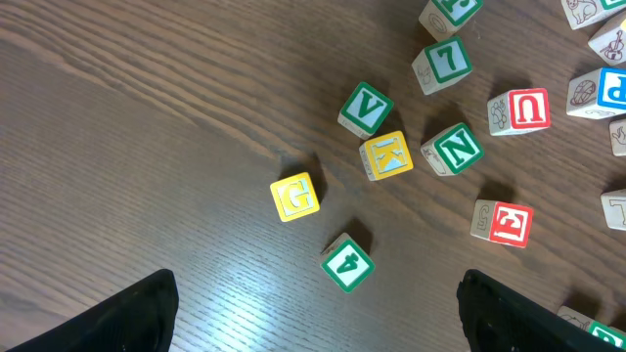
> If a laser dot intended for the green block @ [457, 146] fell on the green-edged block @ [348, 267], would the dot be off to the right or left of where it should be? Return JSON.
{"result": "left"}
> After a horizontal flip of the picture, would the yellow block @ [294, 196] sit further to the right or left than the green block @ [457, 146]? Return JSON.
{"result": "right"}
